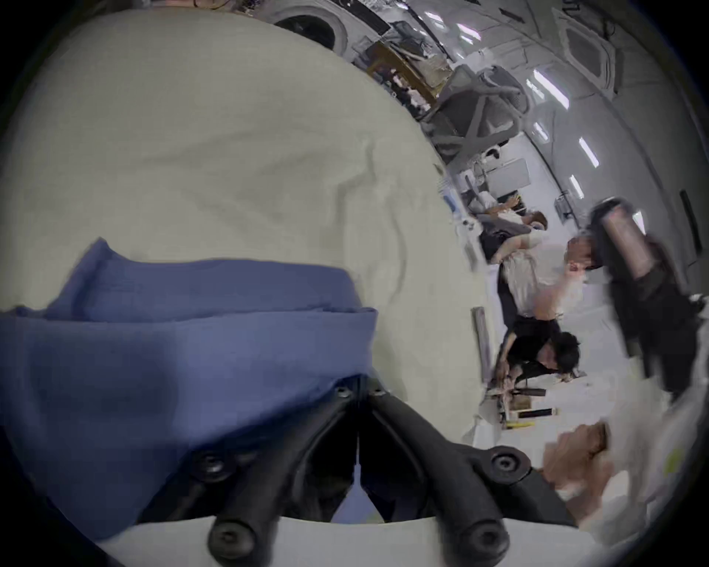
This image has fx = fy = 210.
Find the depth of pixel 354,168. 21.9 cm
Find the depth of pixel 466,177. 94.7 cm
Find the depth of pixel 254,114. 13.8 cm
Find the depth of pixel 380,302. 18.7 cm
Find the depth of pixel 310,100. 20.8 cm
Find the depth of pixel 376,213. 22.1 cm
